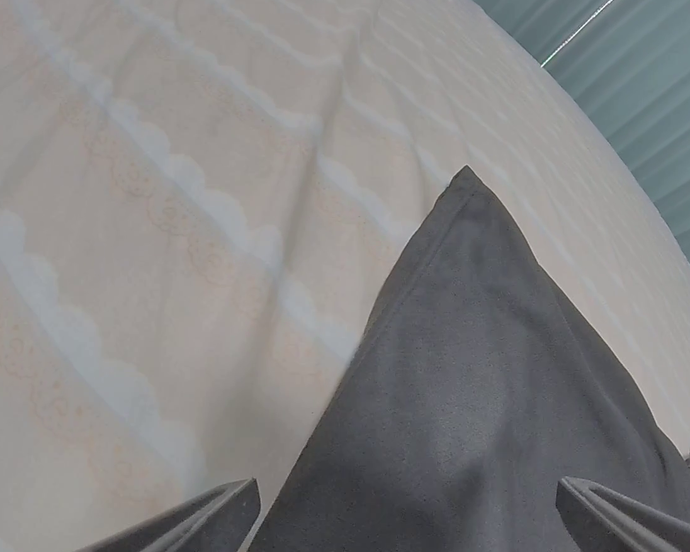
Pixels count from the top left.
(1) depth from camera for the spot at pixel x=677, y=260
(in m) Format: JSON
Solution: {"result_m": 0.661}
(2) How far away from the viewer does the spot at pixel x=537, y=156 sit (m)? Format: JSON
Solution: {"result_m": 0.357}
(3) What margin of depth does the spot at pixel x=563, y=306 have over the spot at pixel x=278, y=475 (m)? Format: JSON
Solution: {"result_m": 0.107}
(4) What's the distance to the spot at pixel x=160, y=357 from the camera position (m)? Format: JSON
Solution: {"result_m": 0.106}
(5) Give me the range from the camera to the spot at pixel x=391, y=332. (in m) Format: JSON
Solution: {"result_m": 0.140}
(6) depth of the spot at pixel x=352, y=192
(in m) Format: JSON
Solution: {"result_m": 0.179}
